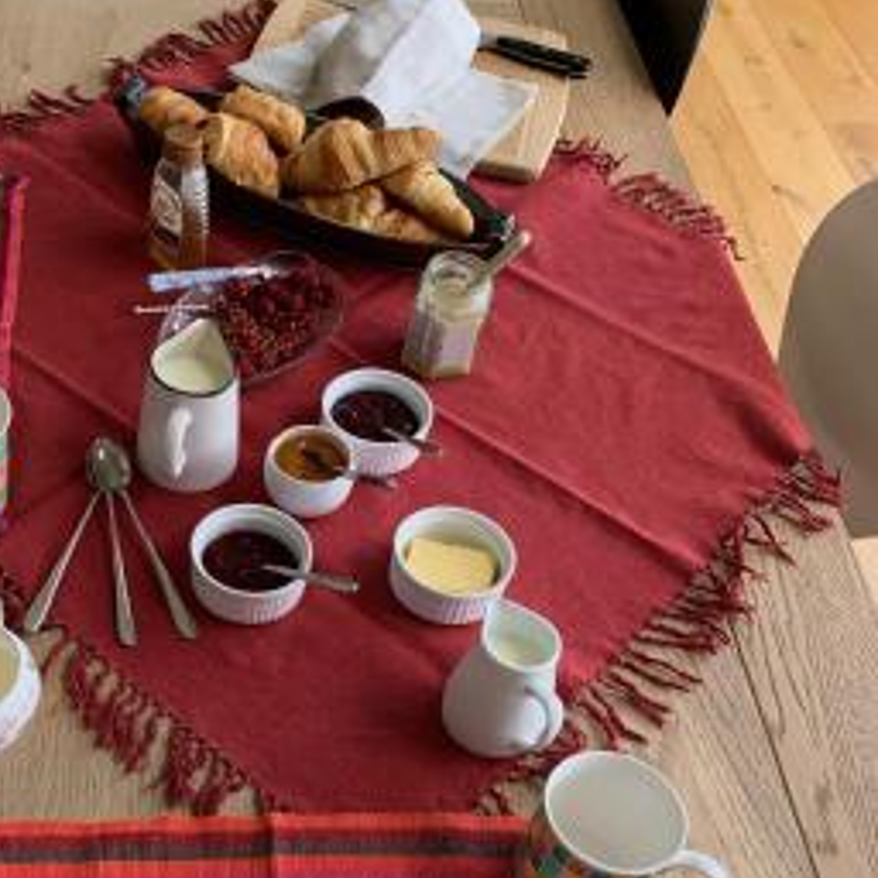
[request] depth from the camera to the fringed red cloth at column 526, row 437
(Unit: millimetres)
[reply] 1596 mm.
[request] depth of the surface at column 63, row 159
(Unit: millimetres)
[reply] 1798 mm.
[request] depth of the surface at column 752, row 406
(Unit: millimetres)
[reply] 1640 mm.
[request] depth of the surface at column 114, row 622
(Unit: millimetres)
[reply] 1431 mm.
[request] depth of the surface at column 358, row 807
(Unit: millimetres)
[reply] 1348 mm.
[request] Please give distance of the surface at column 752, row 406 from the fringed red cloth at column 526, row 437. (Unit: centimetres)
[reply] 17.7 cm.
